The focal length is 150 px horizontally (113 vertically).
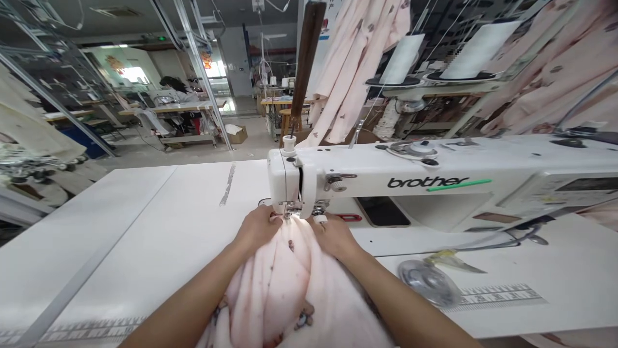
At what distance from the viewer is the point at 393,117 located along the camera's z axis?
2484 millimetres

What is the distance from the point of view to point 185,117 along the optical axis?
7.684 ft

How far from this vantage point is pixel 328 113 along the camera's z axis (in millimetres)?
832

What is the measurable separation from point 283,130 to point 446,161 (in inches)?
72.87

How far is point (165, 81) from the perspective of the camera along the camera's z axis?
156.7 centimetres

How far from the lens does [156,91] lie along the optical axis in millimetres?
1406

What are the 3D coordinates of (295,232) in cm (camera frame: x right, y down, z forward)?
(-3.0, 15.5, 30.8)

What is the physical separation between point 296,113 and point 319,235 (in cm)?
24.6

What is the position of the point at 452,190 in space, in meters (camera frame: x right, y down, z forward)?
(0.172, 0.028, 0.240)

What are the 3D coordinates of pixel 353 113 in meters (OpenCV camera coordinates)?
(0.217, -0.414, 0.857)

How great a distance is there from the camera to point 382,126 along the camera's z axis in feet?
8.297

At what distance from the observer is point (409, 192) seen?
0.227 m

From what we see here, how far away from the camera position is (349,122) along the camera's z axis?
887 mm

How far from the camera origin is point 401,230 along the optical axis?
1.165 ft

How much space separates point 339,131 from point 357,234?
2.394 ft

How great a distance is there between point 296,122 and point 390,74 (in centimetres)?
38.7
